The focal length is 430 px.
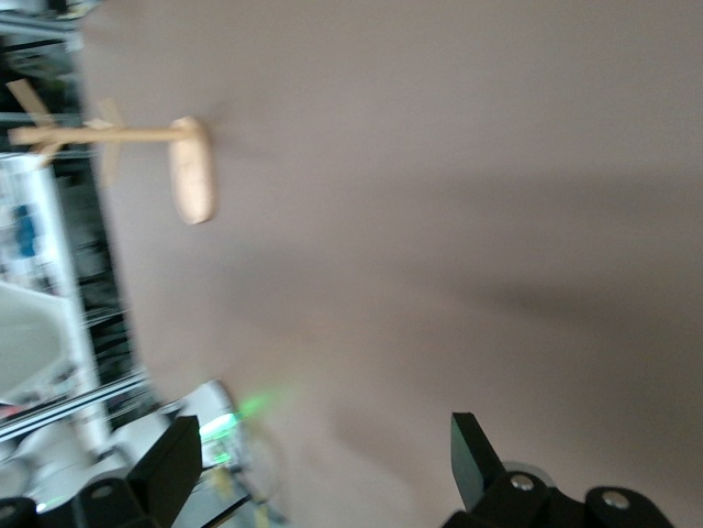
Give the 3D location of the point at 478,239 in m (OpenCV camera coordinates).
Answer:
(0.134, -0.029, 0.460)

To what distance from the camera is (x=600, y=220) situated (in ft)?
1.212

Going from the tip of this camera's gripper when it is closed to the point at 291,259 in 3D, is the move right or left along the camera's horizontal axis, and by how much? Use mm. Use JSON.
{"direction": "left", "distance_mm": 95}

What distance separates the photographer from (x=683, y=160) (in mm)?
319

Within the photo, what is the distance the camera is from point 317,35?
56.0 cm

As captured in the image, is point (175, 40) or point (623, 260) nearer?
point (623, 260)

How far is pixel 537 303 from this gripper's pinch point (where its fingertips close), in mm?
330

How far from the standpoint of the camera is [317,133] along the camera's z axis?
0.607 meters

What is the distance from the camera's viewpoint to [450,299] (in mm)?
504

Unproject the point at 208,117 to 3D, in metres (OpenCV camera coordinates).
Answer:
(-0.281, -0.285, 0.813)

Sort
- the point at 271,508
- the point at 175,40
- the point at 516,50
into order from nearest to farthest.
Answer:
the point at 516,50, the point at 175,40, the point at 271,508

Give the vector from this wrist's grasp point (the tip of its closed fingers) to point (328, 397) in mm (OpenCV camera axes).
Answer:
(-33, 168, 570)

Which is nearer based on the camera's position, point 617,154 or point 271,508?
point 617,154

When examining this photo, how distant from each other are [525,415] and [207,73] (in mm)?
762

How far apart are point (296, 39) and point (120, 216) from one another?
100.0cm

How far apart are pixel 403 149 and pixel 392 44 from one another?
0.382ft

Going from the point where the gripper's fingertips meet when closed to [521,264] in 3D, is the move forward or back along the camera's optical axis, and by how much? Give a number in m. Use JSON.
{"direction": "forward", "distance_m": 0.267}

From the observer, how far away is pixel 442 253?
0.498 m

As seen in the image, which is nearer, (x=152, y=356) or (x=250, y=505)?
(x=250, y=505)

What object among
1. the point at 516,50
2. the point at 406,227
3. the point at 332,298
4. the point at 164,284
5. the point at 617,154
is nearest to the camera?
the point at 617,154

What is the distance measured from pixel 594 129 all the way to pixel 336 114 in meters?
0.324

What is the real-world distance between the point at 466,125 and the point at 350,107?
173 millimetres

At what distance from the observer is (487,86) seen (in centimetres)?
41.4

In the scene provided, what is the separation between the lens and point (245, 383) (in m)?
0.959

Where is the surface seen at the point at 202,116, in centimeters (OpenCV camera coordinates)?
(-29.6, -29.2, 82.6)

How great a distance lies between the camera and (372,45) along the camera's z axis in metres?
0.502

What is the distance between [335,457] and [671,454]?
0.529 m
